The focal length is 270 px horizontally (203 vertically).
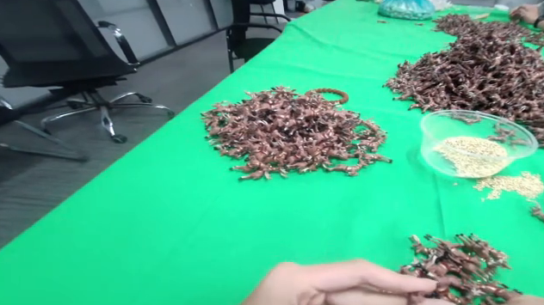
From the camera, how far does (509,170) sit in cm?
29.6

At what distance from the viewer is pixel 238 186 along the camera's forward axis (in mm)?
335

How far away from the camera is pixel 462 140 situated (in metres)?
0.34

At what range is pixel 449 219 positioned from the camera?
9.49 inches

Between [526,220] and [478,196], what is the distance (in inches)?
2.33

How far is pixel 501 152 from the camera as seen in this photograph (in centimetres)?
29.7

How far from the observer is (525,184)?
0.878 ft

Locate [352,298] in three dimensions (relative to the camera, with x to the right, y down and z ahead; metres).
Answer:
(0.043, 0.110, 0.134)

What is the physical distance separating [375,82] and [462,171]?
1.251 feet

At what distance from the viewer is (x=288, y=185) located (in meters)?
0.33

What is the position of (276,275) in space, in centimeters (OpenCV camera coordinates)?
(0.1, 8.7, 13.9)

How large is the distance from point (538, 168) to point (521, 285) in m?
0.24

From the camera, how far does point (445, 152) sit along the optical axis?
33.4 cm

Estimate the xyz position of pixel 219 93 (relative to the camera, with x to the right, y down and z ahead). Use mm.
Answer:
(-85, -139, 573)

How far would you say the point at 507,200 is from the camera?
0.25 metres
